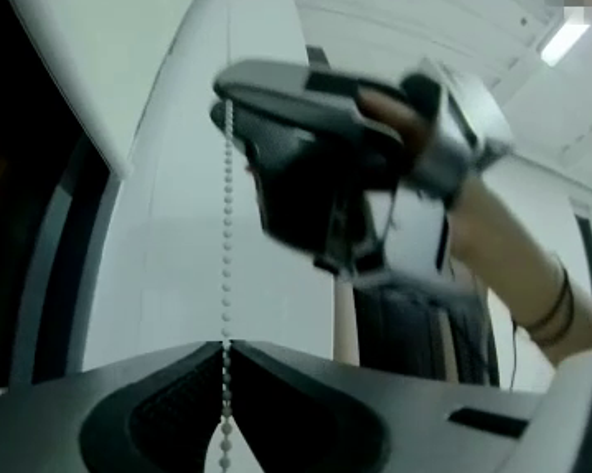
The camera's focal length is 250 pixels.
Of point (111, 330) and point (188, 94), the more remote from the camera is point (188, 94).
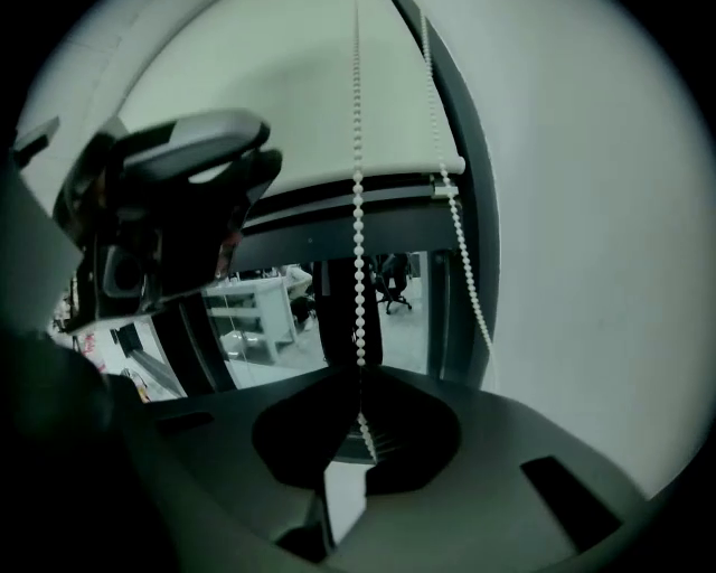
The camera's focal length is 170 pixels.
Of point (389, 128) and point (443, 332), the more remote from the camera is point (443, 332).
